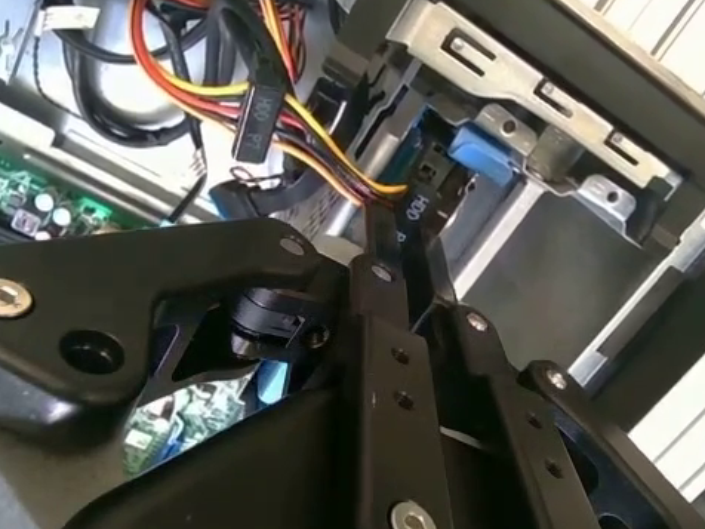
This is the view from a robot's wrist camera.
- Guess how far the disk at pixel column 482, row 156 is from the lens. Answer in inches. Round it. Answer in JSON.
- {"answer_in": 6}
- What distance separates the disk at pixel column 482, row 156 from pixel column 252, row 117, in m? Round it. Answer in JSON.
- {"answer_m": 0.06}
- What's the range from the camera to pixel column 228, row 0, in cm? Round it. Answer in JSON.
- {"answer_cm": 19}
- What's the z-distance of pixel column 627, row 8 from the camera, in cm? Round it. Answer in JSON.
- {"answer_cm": 28}
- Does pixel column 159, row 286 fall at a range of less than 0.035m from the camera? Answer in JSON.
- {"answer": false}
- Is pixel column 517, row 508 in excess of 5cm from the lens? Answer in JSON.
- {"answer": true}
